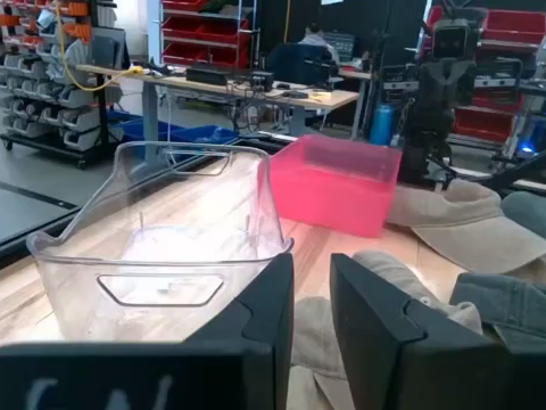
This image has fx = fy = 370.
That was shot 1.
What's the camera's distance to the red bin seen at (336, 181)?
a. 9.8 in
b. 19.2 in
b
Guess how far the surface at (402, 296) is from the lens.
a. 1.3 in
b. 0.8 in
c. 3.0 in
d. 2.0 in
c
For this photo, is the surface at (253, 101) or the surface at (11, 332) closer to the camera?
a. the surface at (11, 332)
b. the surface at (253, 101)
a
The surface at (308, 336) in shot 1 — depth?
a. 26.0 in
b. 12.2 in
b
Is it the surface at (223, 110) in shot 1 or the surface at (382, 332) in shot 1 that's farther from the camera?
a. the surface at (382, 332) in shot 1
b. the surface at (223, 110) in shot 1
b
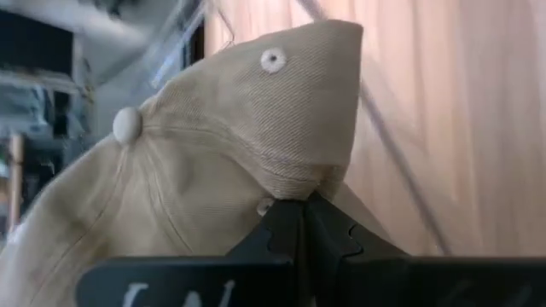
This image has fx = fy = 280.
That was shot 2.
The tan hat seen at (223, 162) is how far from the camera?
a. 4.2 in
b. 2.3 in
a
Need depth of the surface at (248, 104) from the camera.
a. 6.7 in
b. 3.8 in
b
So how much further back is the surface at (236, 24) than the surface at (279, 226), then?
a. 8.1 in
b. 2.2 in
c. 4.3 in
a
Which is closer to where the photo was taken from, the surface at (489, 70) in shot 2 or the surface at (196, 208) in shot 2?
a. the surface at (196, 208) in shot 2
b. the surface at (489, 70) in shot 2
a
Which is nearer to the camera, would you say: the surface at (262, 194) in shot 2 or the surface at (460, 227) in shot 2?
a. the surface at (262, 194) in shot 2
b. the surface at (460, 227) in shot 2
a
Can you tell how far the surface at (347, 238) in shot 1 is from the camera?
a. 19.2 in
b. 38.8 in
a
